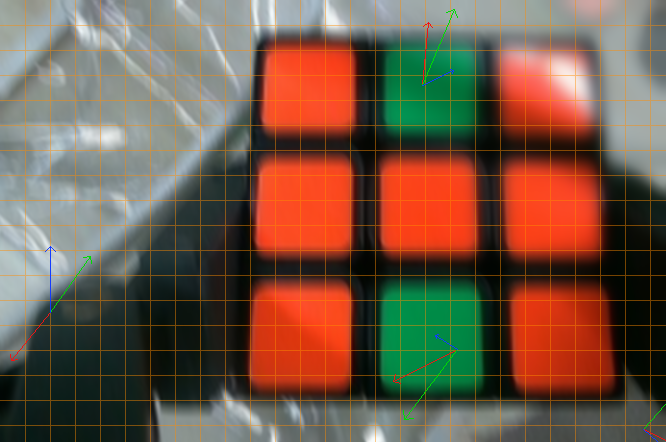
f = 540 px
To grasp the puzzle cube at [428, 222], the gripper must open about five centimetres.
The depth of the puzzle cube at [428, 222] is eight centimetres.
